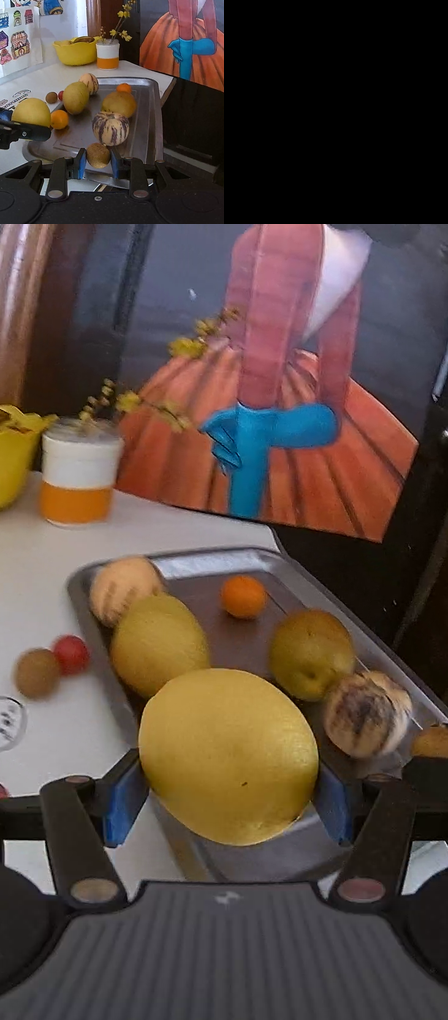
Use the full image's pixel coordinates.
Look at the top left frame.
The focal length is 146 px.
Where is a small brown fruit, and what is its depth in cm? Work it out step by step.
Pixel: (98, 155)
Edge pixels: (97, 142), (98, 168)
Span in pixels = √((98 - 97)² + (168 - 142)²) = 26 px
Actual span ≈ 2.6 cm
Depth = focal length · actual span / span in pixels = 146 · 2.6 / 26 = 14.6 cm
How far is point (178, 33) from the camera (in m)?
0.549
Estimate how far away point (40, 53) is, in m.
0.524
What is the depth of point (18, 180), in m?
0.062
